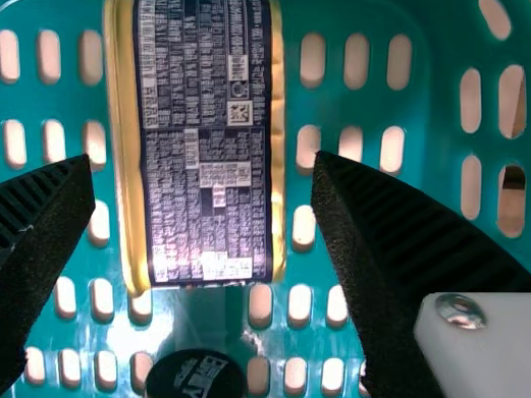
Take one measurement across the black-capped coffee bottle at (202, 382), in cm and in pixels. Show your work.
True size ≈ 3.9 cm
Edges: (146, 382), (246, 382)
Size in the image = 246 - 146 = 100 px
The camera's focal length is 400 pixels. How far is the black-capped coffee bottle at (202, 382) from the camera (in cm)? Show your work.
Distance from the camera = focal length * true size / size in the image = 400 * 3.9 / 100 = 15.6 cm
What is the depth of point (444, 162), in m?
0.155
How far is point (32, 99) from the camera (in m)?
0.169
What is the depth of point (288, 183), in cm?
17.2
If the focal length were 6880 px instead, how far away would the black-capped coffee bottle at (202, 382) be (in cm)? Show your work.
Distance from the camera = focal length * true size / size in the image = 6880 * 3.9 / 100 = 268.3 cm
